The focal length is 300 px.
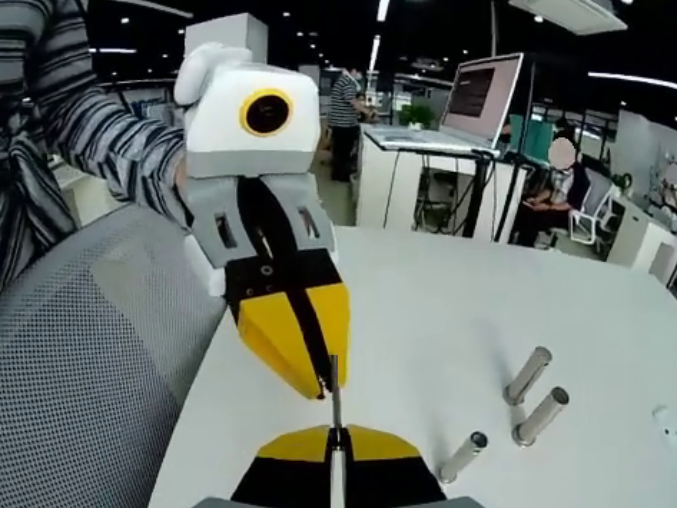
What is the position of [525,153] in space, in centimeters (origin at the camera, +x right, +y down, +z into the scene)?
(108.8, -61.7, 145.6)

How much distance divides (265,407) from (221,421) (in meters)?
0.041

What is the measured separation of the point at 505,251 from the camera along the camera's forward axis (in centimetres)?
53.9

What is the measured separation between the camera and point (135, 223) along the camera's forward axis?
0.262 meters

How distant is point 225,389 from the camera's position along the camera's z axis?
23.7 centimetres

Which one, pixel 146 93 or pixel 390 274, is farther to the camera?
pixel 146 93

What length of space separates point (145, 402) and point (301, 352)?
209 mm

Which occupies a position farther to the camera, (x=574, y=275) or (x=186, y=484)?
(x=574, y=275)

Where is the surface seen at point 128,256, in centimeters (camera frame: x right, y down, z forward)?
(-20.3, -0.4, 24.4)

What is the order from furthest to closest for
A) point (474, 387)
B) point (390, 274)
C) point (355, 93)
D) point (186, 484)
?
1. point (355, 93)
2. point (390, 274)
3. point (474, 387)
4. point (186, 484)

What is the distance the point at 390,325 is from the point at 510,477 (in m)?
0.210

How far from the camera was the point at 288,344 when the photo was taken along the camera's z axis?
112mm

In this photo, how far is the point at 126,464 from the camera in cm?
15.7

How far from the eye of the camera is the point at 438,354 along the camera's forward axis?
0.296 meters

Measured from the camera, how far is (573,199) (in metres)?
1.719

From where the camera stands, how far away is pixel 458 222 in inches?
80.03

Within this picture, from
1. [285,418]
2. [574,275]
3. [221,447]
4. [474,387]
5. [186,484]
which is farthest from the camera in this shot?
[574,275]

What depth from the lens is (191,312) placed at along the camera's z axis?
300 mm

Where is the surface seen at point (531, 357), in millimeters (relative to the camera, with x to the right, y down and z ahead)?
(176, 86, 221)

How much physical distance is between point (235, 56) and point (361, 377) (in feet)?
0.898

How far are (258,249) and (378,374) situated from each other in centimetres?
19.0

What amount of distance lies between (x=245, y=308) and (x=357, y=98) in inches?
133.02

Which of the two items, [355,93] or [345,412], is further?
[355,93]
